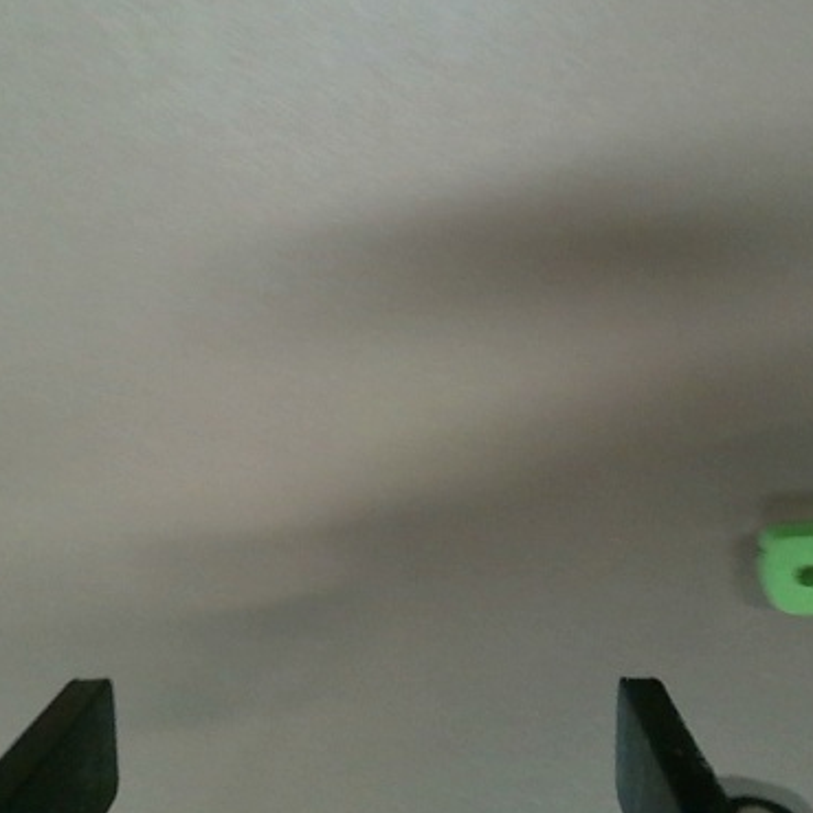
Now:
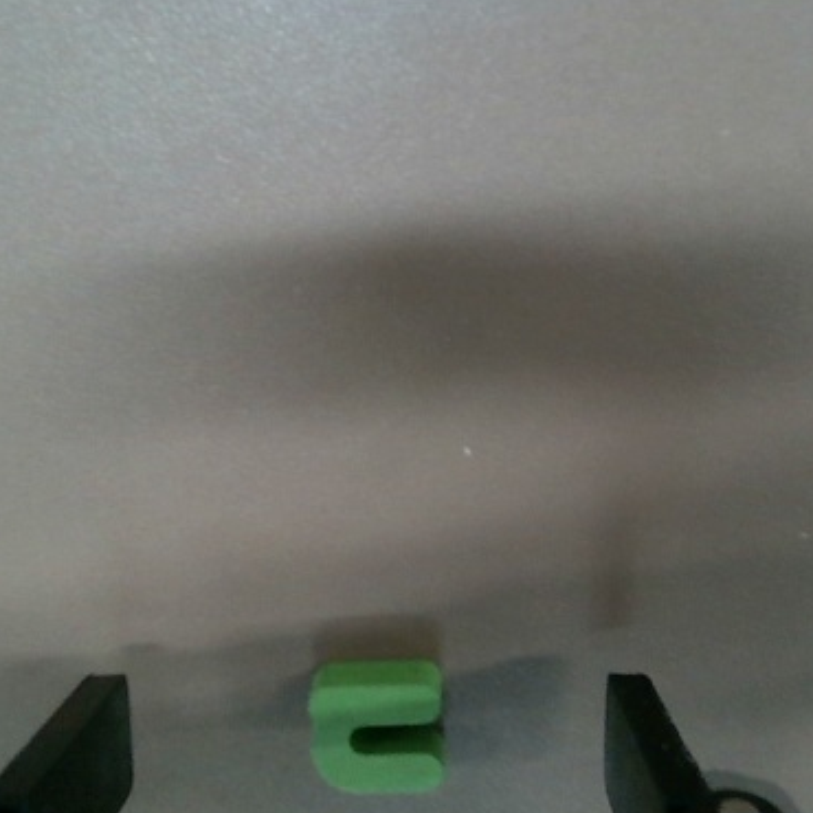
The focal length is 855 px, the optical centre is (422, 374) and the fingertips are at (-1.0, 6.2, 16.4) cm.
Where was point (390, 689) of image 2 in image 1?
out of view
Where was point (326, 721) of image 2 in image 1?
[778, 563]
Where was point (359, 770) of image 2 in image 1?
[803, 597]
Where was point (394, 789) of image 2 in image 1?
out of view
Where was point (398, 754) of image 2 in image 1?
out of view
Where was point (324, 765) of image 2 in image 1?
[777, 595]
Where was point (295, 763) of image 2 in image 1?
[743, 598]
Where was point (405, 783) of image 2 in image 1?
out of view
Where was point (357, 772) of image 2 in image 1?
[802, 599]
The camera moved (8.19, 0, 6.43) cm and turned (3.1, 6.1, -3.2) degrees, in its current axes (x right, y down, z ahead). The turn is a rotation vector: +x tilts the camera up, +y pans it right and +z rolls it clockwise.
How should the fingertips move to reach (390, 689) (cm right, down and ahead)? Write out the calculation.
In image 1: out of view, so can't triangulate
Estimated depth ≈ 15.4 cm
Right of the camera = (x − centre x) × depth / focal length = (390 − 422) × 15.4 / 855 = -0.6 cm
Down from the camera = (y − centre y) × depth / focal length = (689 − 374) × 15.4 / 855 = 5.7 cm
From the fingertips = (right, down, depth) − fingertips = (-0.6, 5.7, 15.4) − (-1.0, 6.2, 16.4) = (0.4, -0.5, -1.0) cm
Between the fingers? yes
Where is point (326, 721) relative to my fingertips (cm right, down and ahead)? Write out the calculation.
In image 1: (778, 563)
Lens distortion: small
Corrected for the turn = (778, 563) rotated by (-3.1, -6.1, 3.2) degrees = (668, 621)
Disparity in x = 668 − 326 = 342 px
Pixels from centre = 668 − 422 = 246 px
Depth = (focal length × move right − pixels from centre × move ahead) / disparity = (855 × 8.19 − 246 × 6.43) / 342 = (7002.45 − 1581.78) / 342 = 5420.67 / 342 = 15.8 cm
Right of the camera = (x − centre x) × depth / focal length = (326 − 422) × 15.8 / 855 = -1.8 cm
Down from the camera = (y − centre y) × depth / focal length = (721 − 374) × 15.8 / 855 = 6.4 cm
From the fingertips = (right, down, depth) − fingertips = (-1.8, 6.4, 15.8) − (-1.0, 6.2, 16.4) = (-0.8, 0.2, -0.6) cm
Between the fingers? yes
